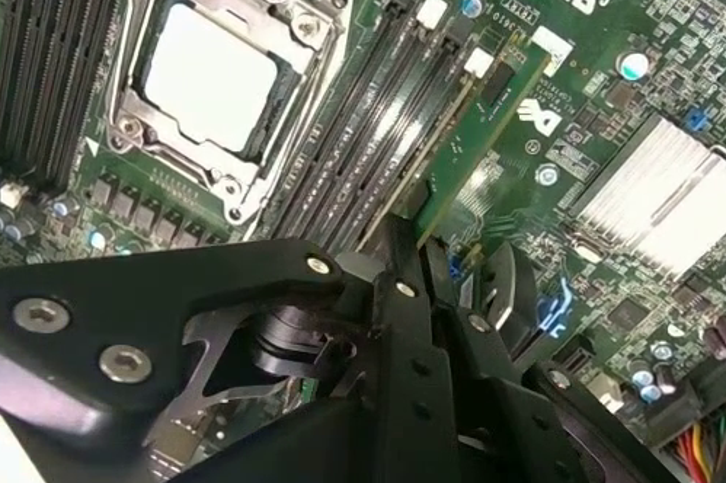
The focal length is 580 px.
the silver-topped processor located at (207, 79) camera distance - 207 millimetres.
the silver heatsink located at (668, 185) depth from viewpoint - 188 millimetres.
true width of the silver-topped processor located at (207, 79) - 45 millimetres.
